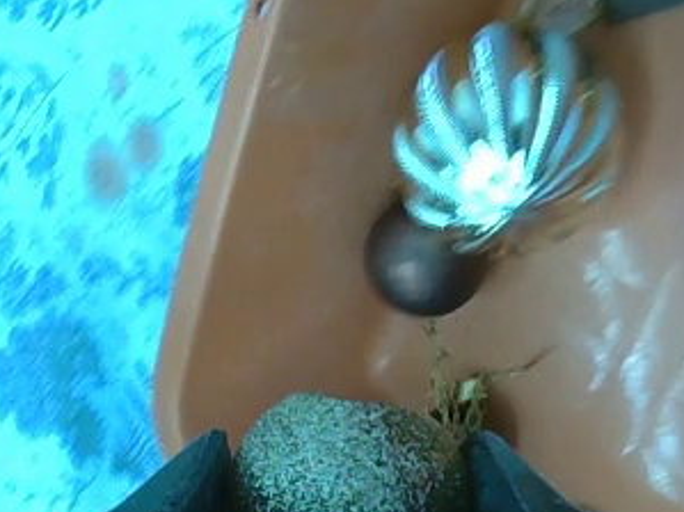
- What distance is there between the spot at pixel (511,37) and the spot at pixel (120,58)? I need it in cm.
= 27.7
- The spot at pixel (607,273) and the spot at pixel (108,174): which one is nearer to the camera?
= spot at pixel (607,273)
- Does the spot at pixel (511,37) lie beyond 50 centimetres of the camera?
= no
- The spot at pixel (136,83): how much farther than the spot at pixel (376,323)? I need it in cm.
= 9.8
